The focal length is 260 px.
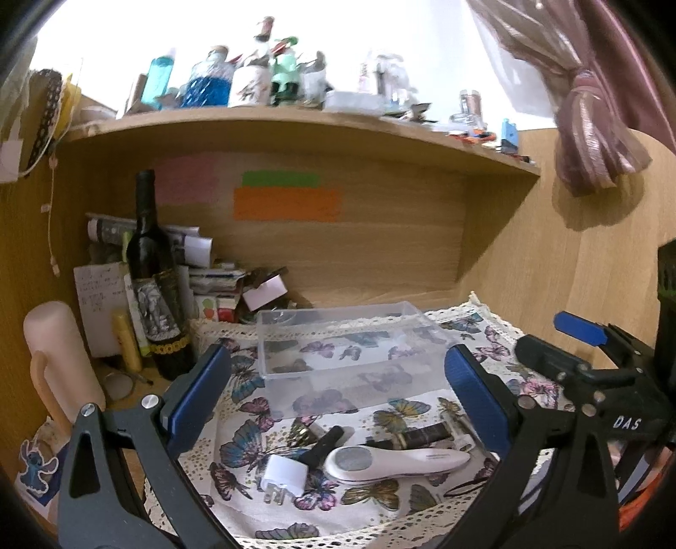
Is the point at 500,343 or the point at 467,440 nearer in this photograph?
the point at 467,440

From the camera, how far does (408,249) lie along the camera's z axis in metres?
0.563

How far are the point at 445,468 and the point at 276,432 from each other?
0.183 meters

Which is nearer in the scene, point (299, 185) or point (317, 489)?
point (317, 489)

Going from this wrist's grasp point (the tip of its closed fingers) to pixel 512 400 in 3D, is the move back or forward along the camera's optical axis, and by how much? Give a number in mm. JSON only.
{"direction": "back", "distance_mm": 68}

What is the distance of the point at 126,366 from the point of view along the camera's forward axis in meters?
0.288

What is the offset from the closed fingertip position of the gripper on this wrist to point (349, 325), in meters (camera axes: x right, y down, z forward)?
(0.021, 0.058, 0.310)

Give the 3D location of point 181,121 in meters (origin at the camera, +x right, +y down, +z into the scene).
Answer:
(-0.165, -0.159, 0.203)

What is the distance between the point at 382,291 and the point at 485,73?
645 millimetres

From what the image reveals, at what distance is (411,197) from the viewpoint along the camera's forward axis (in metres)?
0.528

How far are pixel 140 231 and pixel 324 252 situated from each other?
34.3 cm

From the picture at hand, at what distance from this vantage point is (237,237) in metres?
0.459

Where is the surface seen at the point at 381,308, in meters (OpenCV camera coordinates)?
(0.076, 0.063, 0.436)

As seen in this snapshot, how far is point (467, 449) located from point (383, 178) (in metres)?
0.488

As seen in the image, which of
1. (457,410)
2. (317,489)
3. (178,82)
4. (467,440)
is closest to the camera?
(317,489)

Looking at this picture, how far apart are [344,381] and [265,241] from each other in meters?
0.310

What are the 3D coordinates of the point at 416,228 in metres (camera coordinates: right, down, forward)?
(0.177, -0.096, 0.554)

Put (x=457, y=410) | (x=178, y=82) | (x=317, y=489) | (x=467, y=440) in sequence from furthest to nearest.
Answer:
(x=178, y=82)
(x=457, y=410)
(x=467, y=440)
(x=317, y=489)

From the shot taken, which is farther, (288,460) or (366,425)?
(366,425)

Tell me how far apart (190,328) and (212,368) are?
31.9 centimetres

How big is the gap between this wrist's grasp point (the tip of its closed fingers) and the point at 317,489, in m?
0.176

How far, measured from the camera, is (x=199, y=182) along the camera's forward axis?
1.338ft

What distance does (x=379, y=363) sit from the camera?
273 mm

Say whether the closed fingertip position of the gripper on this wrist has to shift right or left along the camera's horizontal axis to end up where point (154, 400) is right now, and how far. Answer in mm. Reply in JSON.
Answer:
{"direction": "left", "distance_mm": 60}

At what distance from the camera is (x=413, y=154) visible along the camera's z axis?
1.262 ft

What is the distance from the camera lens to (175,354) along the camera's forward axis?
295mm

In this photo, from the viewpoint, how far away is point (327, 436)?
228mm
